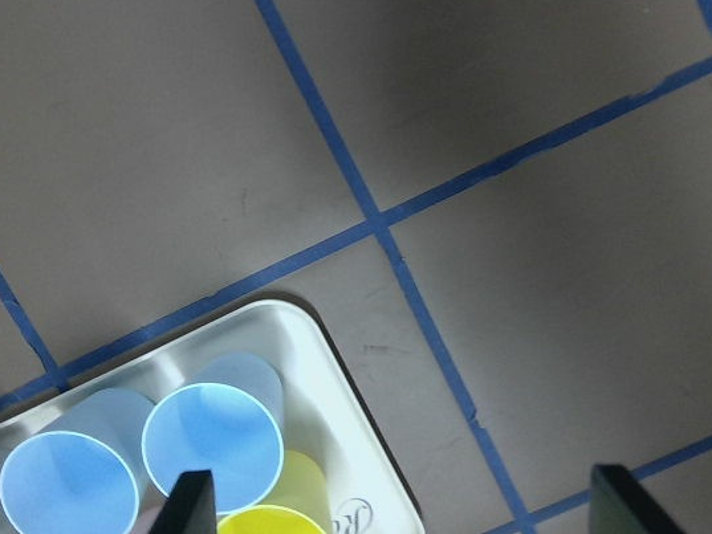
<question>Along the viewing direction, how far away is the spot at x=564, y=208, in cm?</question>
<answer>39.4</answer>
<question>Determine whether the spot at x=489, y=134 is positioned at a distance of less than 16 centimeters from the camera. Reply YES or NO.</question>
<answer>NO</answer>
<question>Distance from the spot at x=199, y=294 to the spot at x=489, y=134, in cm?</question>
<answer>21.3</answer>
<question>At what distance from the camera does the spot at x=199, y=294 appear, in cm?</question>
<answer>40.3</answer>
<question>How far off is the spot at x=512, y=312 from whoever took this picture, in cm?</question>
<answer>40.8</answer>
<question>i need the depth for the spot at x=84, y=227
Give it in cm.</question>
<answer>39.2</answer>
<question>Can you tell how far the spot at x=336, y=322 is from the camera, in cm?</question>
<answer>40.8</answer>
